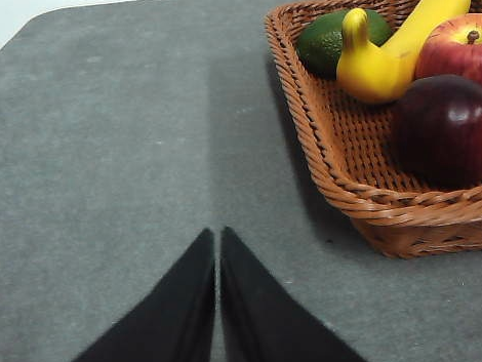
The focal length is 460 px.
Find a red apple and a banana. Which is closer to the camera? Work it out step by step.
Red apple: pixel (448, 119), depth ≈ 25.7 cm
Banana: pixel (375, 75), depth ≈ 32.4 cm
Depths: 25.7 < 32.4
Closer: red apple
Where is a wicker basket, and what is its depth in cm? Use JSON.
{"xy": [409, 218], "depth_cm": 20.5}
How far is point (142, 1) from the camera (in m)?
0.714
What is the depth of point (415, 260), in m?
0.254
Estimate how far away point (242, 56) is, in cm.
50.3
